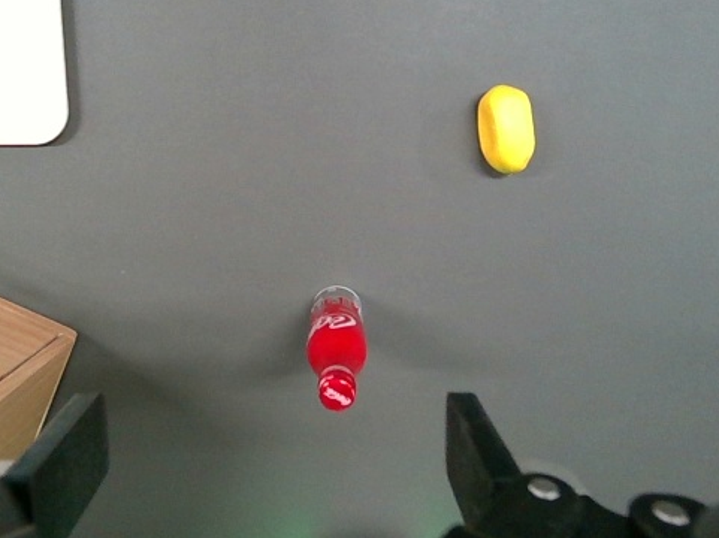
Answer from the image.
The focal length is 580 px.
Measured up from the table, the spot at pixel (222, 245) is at 0.0 centimeters.
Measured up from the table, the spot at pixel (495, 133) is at 2.9 centimeters.
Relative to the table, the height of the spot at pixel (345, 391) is 18.3 centimeters.
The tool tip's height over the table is 43.6 centimeters.
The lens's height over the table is 58.1 centimeters.
